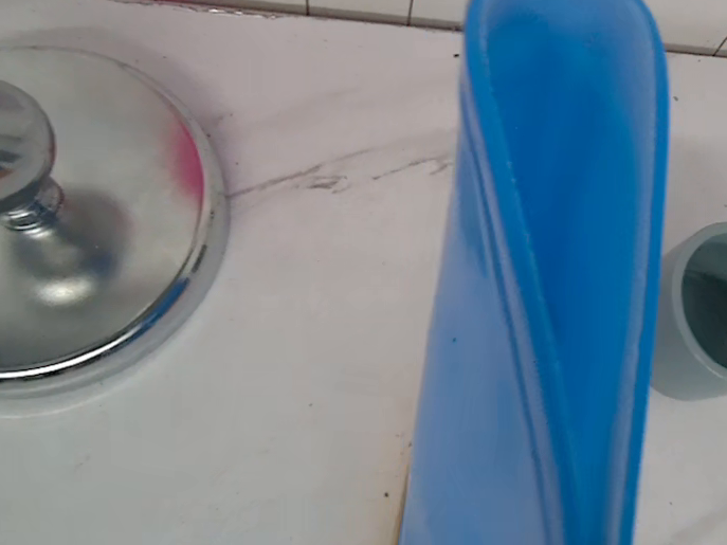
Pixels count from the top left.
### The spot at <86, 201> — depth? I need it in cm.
That's 36.6 centimetres.

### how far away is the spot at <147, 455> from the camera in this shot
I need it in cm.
About 36.0 centimetres.

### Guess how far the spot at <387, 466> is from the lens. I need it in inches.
14.1 inches, roughly.

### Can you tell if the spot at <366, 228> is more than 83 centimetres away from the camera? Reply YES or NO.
NO

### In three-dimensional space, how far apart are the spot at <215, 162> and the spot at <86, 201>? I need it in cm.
That's roughly 5.5 centimetres.

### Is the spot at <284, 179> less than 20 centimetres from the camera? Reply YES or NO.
NO

